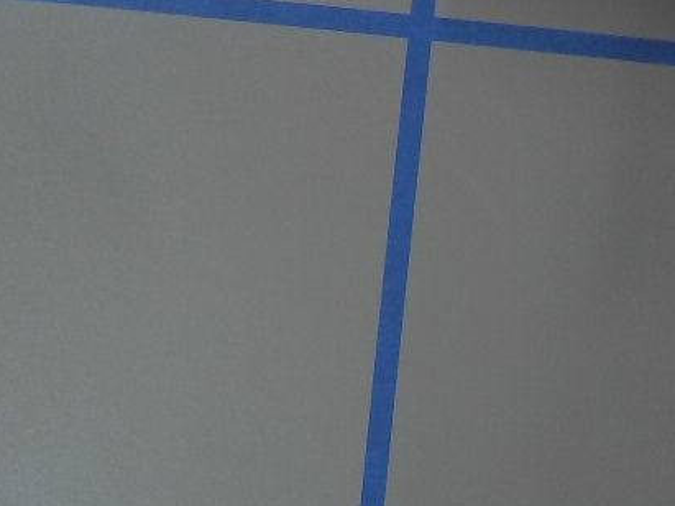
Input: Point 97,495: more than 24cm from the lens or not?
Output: Yes.
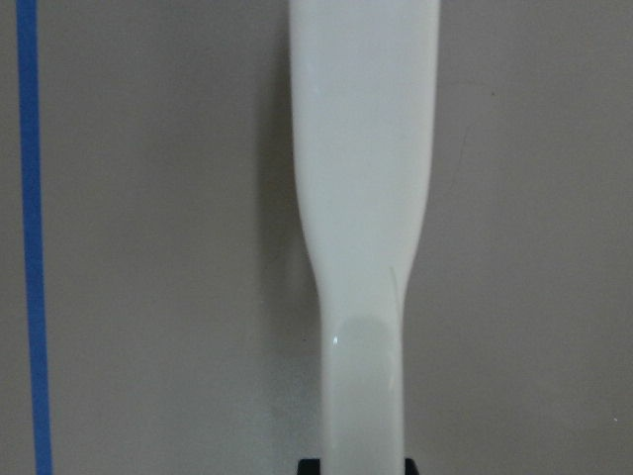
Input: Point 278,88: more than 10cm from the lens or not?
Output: Yes.
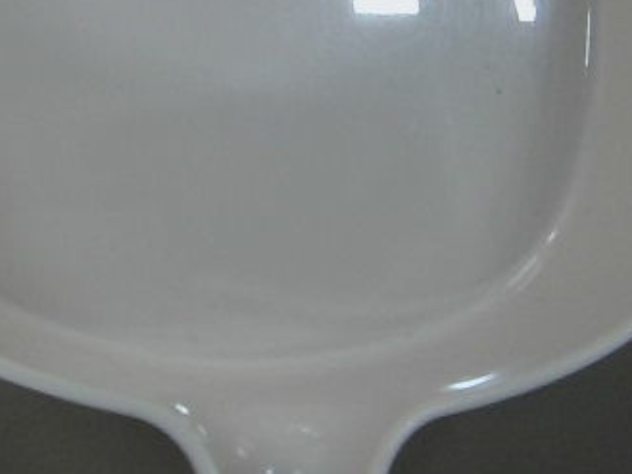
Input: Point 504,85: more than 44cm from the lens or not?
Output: No.
